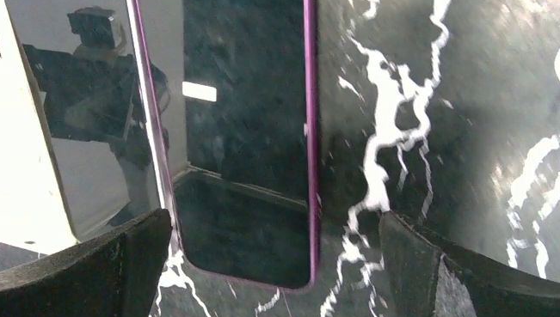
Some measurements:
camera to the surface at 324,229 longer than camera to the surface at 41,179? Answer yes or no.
no
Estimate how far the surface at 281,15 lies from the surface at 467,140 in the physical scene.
8.1 centimeters
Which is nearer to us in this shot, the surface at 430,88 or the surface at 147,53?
the surface at 430,88
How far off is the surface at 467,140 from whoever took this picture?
13.2 centimeters
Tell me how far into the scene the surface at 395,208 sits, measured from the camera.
15.0 centimeters
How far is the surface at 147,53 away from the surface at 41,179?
10.8 centimeters
